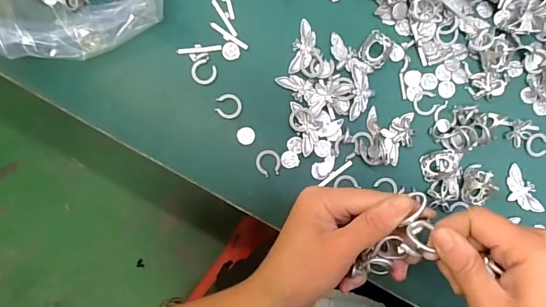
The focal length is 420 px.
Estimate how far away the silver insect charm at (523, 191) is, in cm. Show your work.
Edges: (508, 169), (543, 212)
Actual span ≈ 4.9 cm
Span in the image = sqrt((543 - 508)^2 + (212 - 169)^2) = 55 px
Distance from the camera = focal length * actual span / span in the image = 420 * 4.9 / 55 = 37.4 cm
